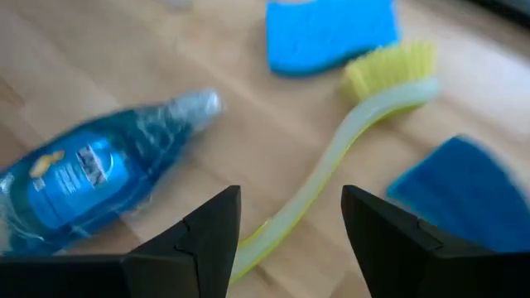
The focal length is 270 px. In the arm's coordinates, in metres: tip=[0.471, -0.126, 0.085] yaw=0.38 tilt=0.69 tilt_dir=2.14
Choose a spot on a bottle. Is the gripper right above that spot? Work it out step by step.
Bottle: pixel (84, 179)
Going straight down, the gripper lands at: (303, 212)
Offset right in the image ≈ -0.138 m
Offset up in the image ≈ 0.018 m
Image right, in the arm's axes = (cos(yaw), sin(yaw)) = (cos(0.38), sin(0.38)) = (0.929, 0.371)
Image up, in the arm's axes = (-sin(yaw), cos(yaw)) = (-0.371, 0.929)
Move = offset right × image right + offset up × image up = -0.138 × (0.929, 0.371) + 0.018 × (-0.371, 0.929) = (-0.135, -0.034) m
New position = tip + move = (0.471, -0.126) + (-0.135, -0.034) = (0.336, -0.160) m
Distance to move = √((-0.135)² + (-0.034)²) = 0.139 m
Lined up (within 0.02 m)? 0.139 ≥ 0.02, so no
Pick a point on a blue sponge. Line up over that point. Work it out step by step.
Blue sponge: pixel (323, 31)
Going straight down, the gripper lands at: (303, 212)
Offset right in the image ≈ 0.022 m
Offset up in the image ≈ 0.141 m
Image right, in the arm's axes = (cos(yaw), sin(yaw)) = (cos(0.38), sin(0.38)) = (0.929, 0.371)
Image up, in the arm's axes = (-sin(yaw), cos(yaw)) = (-0.371, 0.929)
Move = offset right × image right + offset up × image up = 0.022 × (0.929, 0.371) + 0.141 × (-0.371, 0.929) = (-0.032, 0.139) m
New position = tip + move = (0.471, -0.126) + (-0.032, 0.139) = (0.439, 0.013) m
Distance to move = √((-0.032)² + 0.139²) = 0.143 m
Lined up before moving (within 0.02 m)? 0.143 ≥ 0.02, so no
